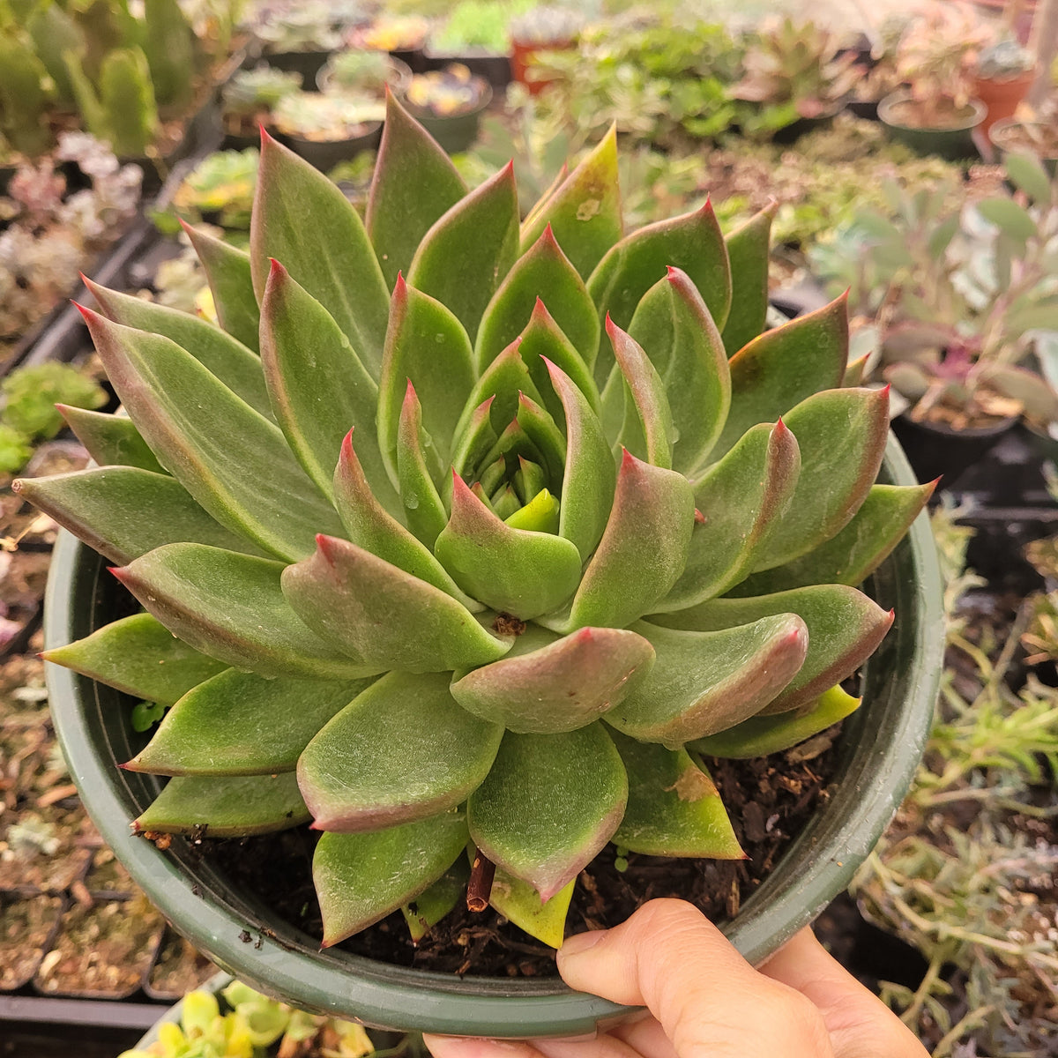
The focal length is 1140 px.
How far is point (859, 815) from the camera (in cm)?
24.4
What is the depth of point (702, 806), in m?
0.232
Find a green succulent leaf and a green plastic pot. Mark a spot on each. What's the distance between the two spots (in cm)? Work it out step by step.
Green succulent leaf: pixel (212, 440), depth ≈ 25.4 cm
Green plastic pot: pixel (444, 995), depth ≈ 22.3 cm
Offset in the image plane ≈ 12.3 cm
Depth offset = 25.4 - 22.3 = 3.1 cm
Distance = √(offset in the image plane² + depth offset²) = √(12.3² + 3.1²) = 12.7 cm
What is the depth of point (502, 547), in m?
0.227
